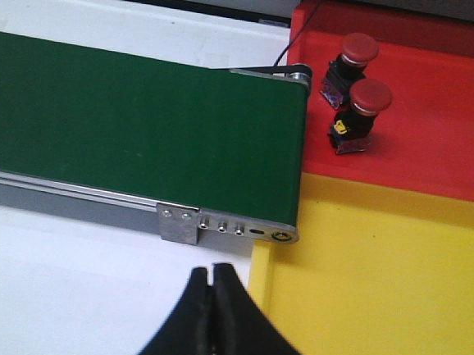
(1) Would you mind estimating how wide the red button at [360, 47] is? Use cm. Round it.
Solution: Approx. 4 centimeters.
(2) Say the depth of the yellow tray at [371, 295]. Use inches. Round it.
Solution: Approx. 14 inches.
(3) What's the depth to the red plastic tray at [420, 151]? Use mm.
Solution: Approx. 439 millimeters.
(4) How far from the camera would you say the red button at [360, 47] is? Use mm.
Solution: Approx. 406 millimeters.
